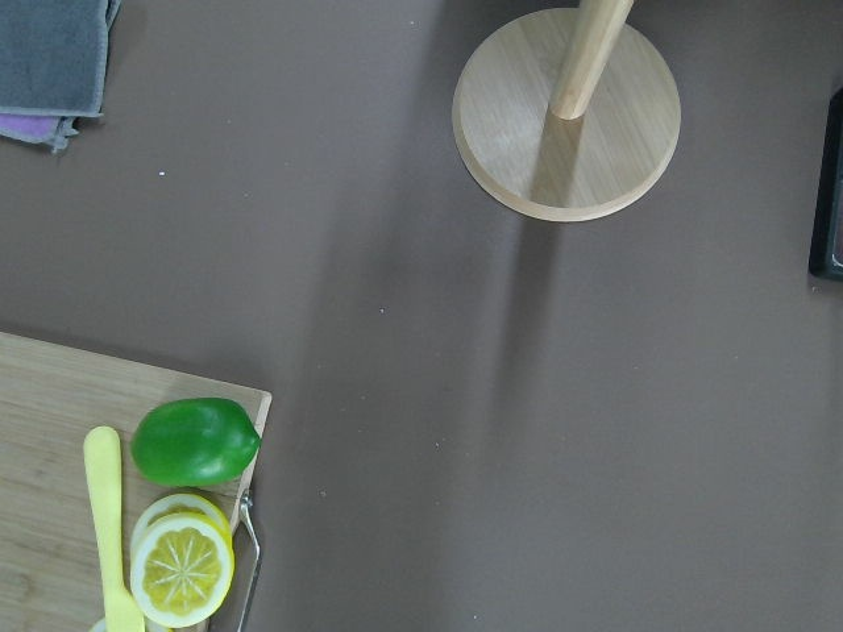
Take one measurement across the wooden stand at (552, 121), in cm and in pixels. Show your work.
Real size ≈ 14.7 cm
Edges: (466, 165), (665, 65)
Size in pixels = sqrt((665 - 466)^2 + (165 - 65)^2) = 223 px
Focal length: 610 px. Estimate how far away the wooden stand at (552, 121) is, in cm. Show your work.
Distance = focal length * real size / size in pixels = 610 * 14.7 / 223 = 40.2 cm
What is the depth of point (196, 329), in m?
0.396
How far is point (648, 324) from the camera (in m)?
0.385
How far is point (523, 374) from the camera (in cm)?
38.2
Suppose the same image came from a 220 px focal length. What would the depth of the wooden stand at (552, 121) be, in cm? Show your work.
Distance = focal length * real size / size in pixels = 220 * 14.7 / 223 = 14.5 cm
